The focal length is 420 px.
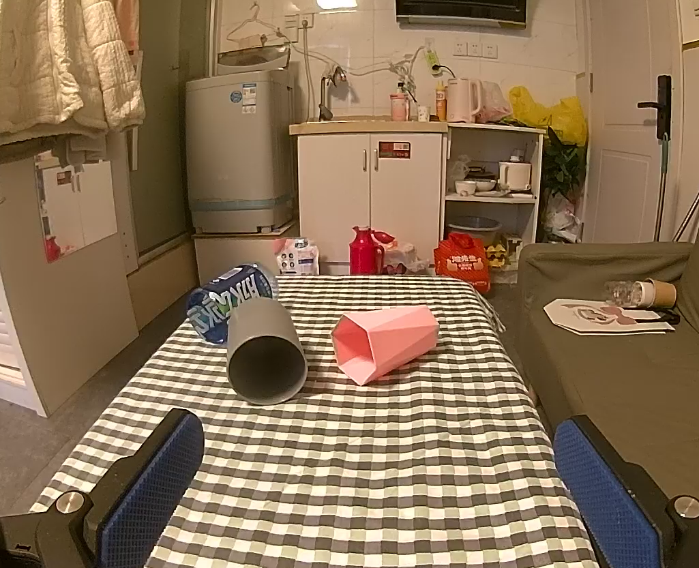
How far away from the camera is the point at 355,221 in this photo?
2040 mm

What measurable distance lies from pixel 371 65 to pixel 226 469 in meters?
2.308

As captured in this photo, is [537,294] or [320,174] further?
[320,174]

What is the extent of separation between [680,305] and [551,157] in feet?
3.977

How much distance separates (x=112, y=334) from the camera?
4.704 feet

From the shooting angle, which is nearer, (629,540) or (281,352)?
(629,540)

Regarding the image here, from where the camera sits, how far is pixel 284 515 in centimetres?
24.6

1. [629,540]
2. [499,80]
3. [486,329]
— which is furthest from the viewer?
[499,80]

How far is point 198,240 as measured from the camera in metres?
2.083

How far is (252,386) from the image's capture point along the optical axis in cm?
37.9

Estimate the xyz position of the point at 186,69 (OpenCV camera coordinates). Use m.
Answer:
(-0.892, -1.143, 1.929)

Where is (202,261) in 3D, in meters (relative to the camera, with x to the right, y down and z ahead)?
(-0.777, -0.120, 2.123)

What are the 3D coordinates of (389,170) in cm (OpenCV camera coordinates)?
(18.3, -53.7, 194.1)

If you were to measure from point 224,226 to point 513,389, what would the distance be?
6.214ft

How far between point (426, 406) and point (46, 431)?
4.055ft

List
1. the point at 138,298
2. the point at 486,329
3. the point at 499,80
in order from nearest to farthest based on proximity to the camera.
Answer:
the point at 486,329
the point at 138,298
the point at 499,80

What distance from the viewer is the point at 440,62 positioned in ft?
6.802

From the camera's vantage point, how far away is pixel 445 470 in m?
0.275

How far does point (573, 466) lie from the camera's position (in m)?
0.087

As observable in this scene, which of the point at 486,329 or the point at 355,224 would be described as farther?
the point at 355,224

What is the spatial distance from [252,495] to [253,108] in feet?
6.117

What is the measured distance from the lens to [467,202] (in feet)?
6.759

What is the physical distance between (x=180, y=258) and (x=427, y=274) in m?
1.238
